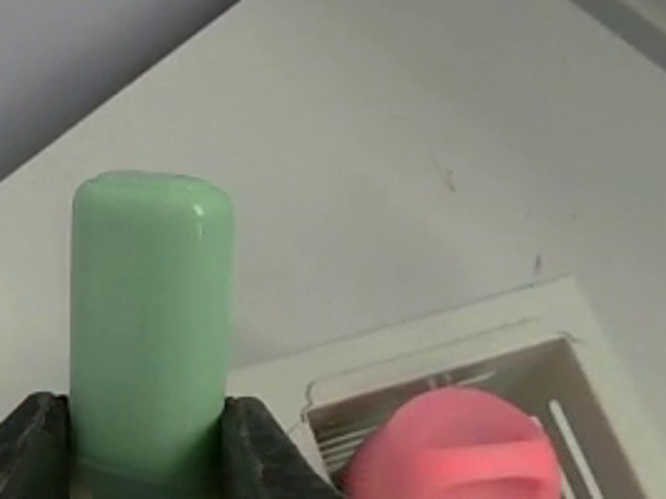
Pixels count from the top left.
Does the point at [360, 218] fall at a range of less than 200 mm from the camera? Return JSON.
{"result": false}
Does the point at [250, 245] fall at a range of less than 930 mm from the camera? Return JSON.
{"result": true}
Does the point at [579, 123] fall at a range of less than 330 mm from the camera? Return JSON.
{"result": false}
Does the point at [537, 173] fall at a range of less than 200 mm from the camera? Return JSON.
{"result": false}
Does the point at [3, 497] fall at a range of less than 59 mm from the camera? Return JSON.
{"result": false}
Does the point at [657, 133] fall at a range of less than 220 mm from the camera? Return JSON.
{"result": false}
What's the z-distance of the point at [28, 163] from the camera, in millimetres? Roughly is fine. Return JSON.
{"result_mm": 396}
